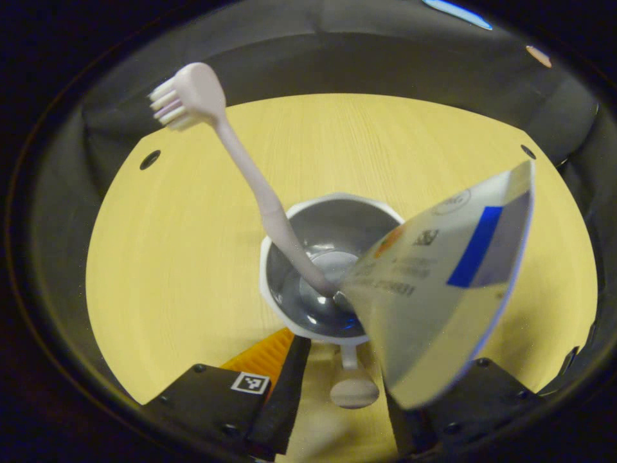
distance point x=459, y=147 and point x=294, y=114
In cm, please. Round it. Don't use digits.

Thirty-two centimetres.

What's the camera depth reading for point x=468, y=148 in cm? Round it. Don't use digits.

Twenty-seven centimetres.

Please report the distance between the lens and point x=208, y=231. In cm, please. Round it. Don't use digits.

Twenty-four centimetres.

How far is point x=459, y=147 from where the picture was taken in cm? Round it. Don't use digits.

Twenty-seven centimetres.

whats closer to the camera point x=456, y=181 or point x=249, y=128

Point x=456, y=181.

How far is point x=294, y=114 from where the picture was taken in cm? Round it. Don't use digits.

Thirty-three centimetres.

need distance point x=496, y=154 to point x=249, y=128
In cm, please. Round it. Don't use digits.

Fifty centimetres.

